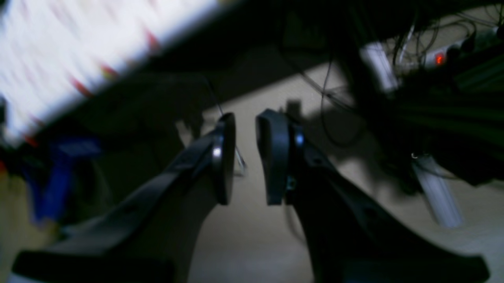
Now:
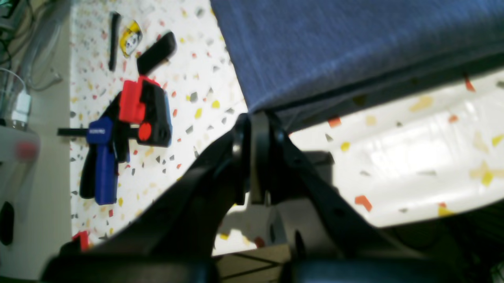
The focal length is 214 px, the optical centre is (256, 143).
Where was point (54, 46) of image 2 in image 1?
out of view
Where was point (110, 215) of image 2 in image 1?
out of view
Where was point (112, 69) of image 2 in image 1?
out of view
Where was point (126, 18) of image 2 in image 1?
out of view
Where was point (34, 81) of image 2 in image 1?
out of view
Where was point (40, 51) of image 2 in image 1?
out of view
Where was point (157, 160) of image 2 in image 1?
out of view
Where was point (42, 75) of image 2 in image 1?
out of view
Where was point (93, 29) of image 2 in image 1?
out of view
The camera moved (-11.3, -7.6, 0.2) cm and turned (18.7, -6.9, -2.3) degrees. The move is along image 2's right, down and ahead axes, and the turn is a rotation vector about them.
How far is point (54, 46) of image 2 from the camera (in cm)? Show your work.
Match in image 1: out of view, so can't triangulate
Depth by eye ~ 50.4 cm
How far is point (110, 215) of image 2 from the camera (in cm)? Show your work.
Match in image 1: out of view, so can't triangulate
Depth by eye ~ 30.4 cm
